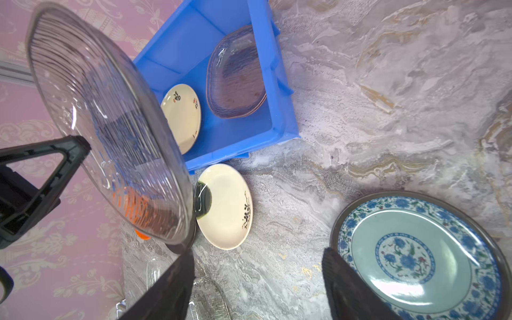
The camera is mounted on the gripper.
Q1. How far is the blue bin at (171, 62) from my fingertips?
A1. That's about 41.6 cm.

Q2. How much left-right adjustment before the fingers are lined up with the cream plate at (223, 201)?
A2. For the cream plate at (223, 201): 6.9 cm to the left.

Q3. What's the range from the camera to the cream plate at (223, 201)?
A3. 36.2 cm or so.

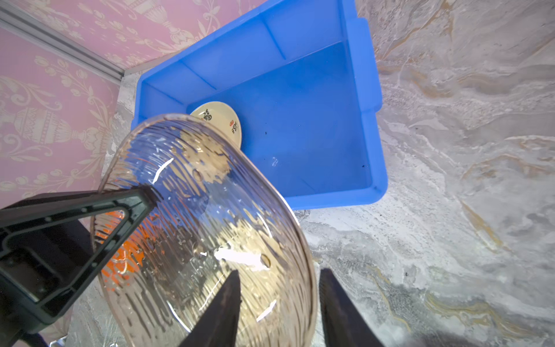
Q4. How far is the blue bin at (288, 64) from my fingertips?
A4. That's about 31.5 cm.

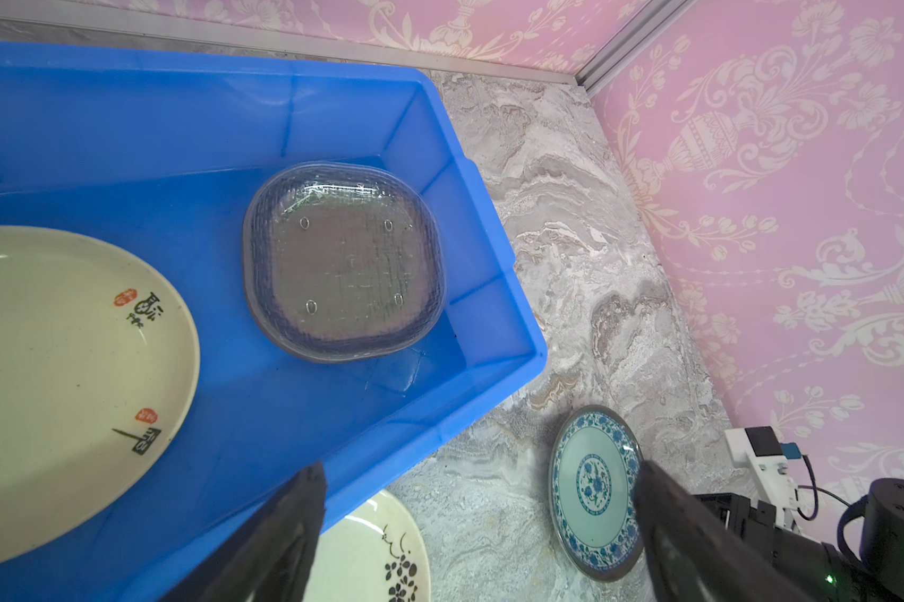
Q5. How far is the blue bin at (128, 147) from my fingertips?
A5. That's about 27.5 cm.

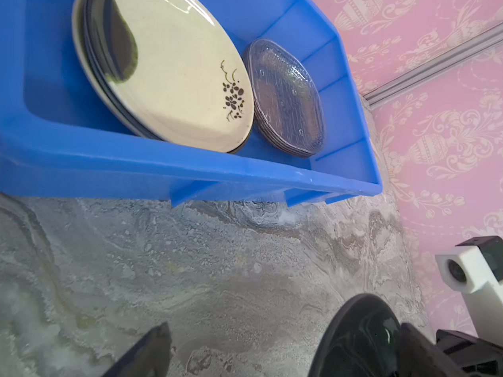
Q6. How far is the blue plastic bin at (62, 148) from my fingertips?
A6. That's about 9.7 cm.

